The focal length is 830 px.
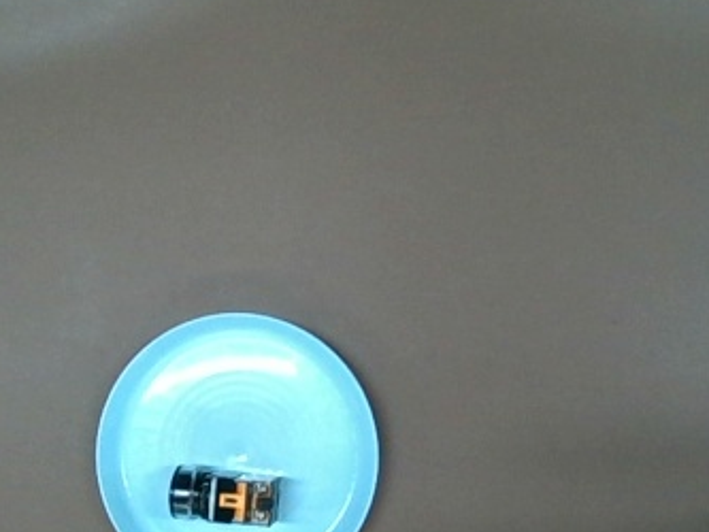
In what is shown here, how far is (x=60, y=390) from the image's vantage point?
554 mm

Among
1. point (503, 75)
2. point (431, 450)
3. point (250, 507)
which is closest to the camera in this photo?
point (250, 507)

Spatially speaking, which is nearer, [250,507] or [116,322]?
[250,507]

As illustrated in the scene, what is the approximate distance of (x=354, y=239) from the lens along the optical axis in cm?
55.7

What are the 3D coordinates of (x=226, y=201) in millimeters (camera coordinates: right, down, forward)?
(-87, -43, 567)

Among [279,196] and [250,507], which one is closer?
[250,507]

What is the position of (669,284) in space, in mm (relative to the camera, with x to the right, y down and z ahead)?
(201, 13, 540)

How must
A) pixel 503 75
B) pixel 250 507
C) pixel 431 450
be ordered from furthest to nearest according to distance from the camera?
pixel 503 75
pixel 431 450
pixel 250 507

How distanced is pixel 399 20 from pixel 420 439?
0.923ft

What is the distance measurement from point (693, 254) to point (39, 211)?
1.441ft

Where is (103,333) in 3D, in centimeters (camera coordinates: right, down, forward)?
(-17.3, 4.6, 55.8)

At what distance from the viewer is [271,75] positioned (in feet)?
1.90

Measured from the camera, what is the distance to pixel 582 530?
520 mm

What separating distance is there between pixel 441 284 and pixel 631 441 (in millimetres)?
157

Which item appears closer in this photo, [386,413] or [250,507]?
[250,507]

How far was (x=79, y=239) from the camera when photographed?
1.866 ft

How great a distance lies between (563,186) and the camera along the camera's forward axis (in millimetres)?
554

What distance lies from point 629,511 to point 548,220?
0.19 meters

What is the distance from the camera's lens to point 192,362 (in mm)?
546

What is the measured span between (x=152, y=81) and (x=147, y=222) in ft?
0.32

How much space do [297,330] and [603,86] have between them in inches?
10.10

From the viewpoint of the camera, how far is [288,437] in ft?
1.76

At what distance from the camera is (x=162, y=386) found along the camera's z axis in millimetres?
546
